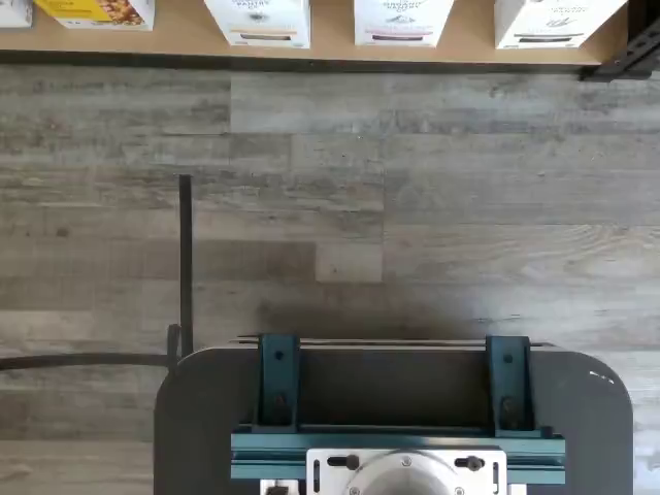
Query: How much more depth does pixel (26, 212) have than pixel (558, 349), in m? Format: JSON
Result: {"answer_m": 0.340}
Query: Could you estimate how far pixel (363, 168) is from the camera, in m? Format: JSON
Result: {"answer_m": 0.993}
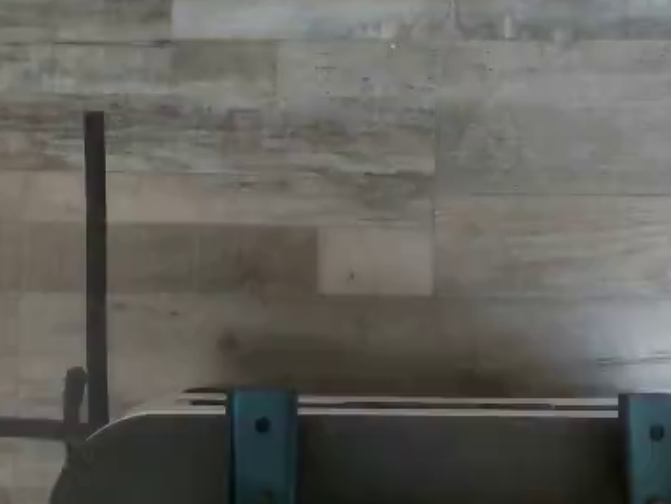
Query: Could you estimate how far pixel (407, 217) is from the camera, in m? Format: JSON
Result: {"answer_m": 0.984}
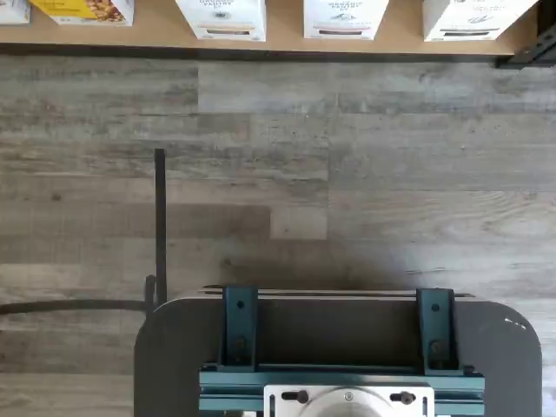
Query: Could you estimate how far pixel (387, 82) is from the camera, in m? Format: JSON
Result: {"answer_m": 0.980}
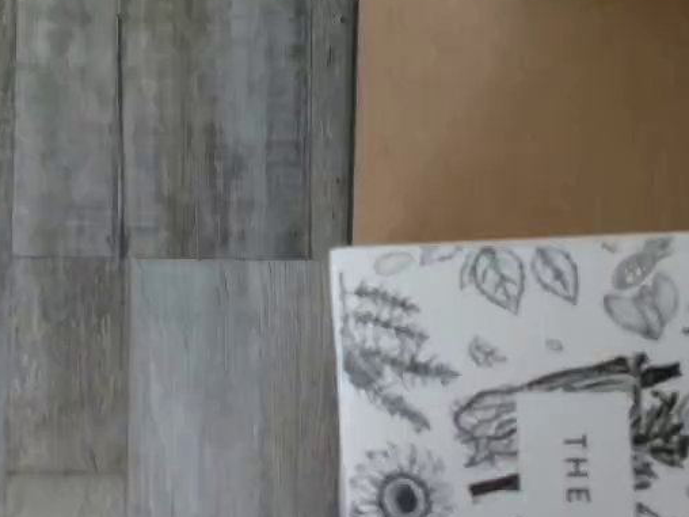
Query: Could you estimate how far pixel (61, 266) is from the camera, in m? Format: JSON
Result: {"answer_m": 0.370}
